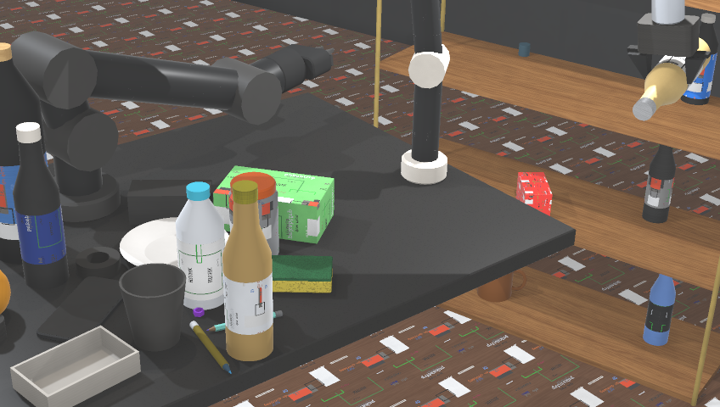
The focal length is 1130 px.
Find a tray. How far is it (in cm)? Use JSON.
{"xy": [75, 370], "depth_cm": 138.6}
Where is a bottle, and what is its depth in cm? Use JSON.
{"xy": [38, 214], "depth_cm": 150.0}
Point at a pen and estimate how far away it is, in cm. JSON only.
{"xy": [210, 346], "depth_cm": 142.5}
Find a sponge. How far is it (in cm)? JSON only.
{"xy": [301, 274], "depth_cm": 155.4}
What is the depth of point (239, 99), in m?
1.854
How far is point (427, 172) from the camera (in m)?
1.846
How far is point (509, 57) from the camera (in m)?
2.810
